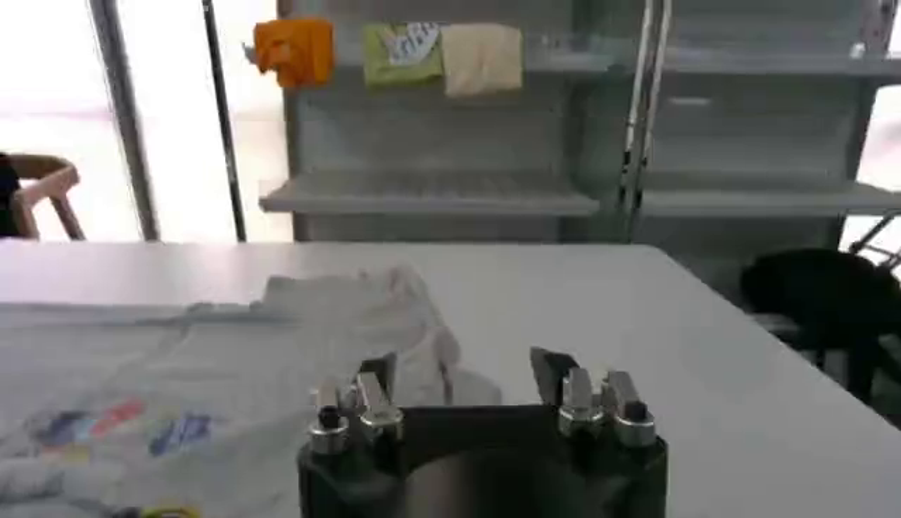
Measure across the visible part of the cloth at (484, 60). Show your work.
Real size ≈ 18.7 cm
Edge pixels: (444, 60), (521, 60)
Size in the image = 521 − 444 = 77 px
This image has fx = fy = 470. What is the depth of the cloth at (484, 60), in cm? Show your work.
Depth = focal length × real size / size in the image = 470 × 18.7 / 77 = 114.1 cm
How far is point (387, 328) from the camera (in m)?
0.463
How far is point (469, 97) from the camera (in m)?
1.496
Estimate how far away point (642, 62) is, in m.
1.023
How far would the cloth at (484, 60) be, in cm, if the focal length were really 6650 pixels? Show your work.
Depth = focal length × real size / size in the image = 6650 × 18.7 / 77 = 1615.0 cm
